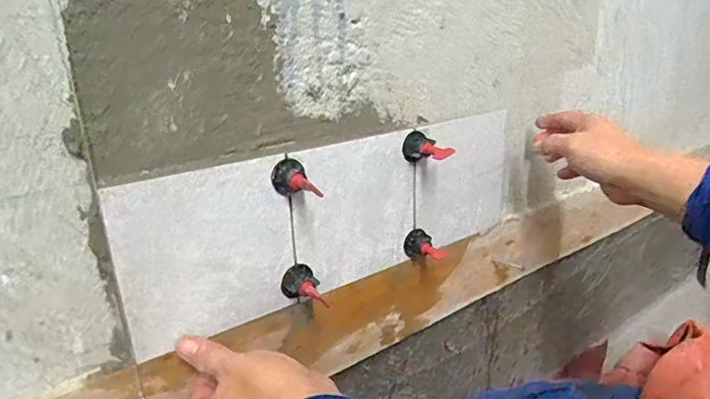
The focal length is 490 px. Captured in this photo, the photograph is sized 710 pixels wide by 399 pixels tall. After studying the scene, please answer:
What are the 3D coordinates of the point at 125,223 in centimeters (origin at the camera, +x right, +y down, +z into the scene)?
(-16.9, 1.8, 35.9)

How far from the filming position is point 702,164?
1.410ft

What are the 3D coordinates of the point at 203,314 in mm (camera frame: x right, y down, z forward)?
(-130, 98, 416)

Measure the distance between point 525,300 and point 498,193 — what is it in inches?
9.16

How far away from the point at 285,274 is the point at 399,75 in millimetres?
229

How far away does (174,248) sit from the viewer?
38.7 centimetres

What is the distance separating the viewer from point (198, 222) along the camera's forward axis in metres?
0.394

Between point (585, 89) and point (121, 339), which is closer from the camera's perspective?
point (121, 339)

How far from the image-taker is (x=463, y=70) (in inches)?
21.71

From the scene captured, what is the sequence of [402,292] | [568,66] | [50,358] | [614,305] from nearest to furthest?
[50,358], [402,292], [568,66], [614,305]

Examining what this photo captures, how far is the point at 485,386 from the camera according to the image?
737 mm

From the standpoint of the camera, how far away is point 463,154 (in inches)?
21.84

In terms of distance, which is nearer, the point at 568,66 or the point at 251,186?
the point at 251,186

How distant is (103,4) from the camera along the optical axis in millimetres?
332

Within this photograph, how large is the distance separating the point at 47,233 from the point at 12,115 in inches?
3.30

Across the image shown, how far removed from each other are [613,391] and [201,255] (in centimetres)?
78.3

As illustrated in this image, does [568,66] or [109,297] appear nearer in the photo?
[109,297]

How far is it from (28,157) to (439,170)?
376mm

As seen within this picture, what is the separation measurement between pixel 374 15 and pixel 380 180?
0.158m

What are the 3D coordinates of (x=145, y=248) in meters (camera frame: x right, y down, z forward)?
(-0.160, 0.038, 0.374)

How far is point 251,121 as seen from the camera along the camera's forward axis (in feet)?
1.360

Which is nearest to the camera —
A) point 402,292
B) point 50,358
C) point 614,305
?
point 50,358

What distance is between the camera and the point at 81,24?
1.074ft
